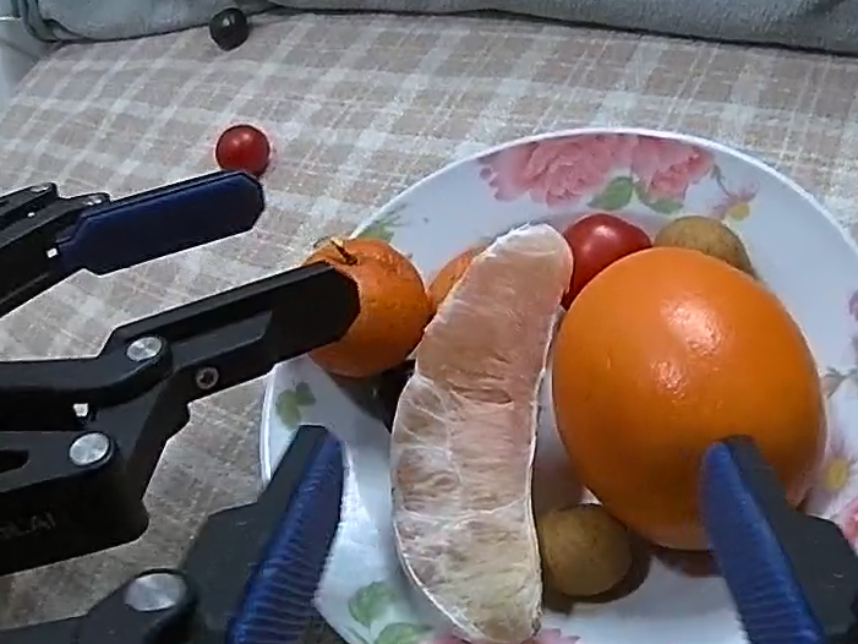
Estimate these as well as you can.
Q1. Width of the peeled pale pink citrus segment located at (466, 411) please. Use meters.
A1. I'd say 0.036 m.

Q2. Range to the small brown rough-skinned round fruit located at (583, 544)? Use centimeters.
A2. It's roughly 17.2 cm from the lens.

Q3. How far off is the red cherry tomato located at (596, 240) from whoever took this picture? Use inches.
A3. Somewhere near 8.7 in.

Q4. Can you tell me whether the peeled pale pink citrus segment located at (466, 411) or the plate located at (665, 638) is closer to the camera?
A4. The plate is the nearer one.

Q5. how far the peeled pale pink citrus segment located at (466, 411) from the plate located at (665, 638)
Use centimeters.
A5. The distance is about 7.4 cm.

